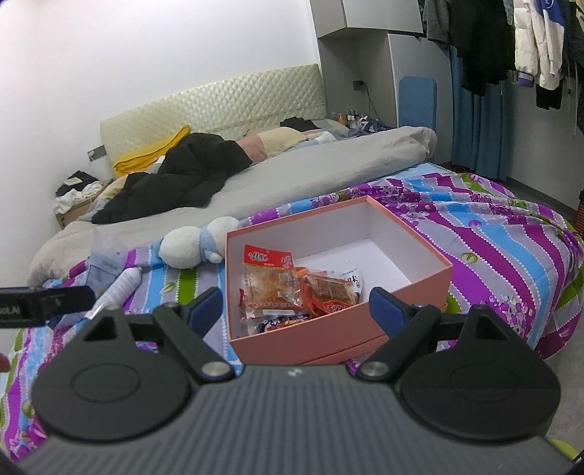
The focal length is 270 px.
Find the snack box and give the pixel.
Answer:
[401, 292]

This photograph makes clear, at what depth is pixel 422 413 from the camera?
0.127 feet

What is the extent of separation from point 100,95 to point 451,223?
7.864 ft

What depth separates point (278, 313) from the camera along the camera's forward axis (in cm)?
43.1

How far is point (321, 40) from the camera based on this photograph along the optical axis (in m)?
1.889

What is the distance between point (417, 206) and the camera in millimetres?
709

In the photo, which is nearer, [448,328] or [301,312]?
[448,328]

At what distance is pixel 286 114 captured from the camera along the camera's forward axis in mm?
2038

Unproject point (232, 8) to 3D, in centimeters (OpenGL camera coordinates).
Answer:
(-51.1, 172.5, -161.2)

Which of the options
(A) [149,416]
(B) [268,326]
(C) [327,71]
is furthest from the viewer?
(C) [327,71]

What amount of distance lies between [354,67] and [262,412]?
253.7 cm

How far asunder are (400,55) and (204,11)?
1581mm

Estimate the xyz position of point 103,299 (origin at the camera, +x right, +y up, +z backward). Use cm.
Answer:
(-47.3, -18.3, -52.4)

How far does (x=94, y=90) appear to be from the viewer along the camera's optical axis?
150.8 cm

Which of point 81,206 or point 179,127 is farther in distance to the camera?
point 179,127

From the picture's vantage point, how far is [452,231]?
0.586 m

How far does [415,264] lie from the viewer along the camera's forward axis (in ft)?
1.543

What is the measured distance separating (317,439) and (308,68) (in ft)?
7.663
